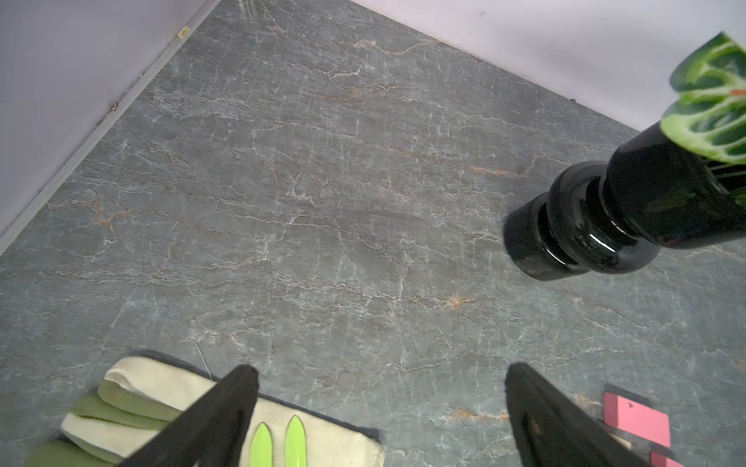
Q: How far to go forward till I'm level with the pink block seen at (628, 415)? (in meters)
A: 0.093
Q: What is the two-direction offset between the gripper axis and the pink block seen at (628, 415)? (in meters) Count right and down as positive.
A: (+0.253, +0.188)
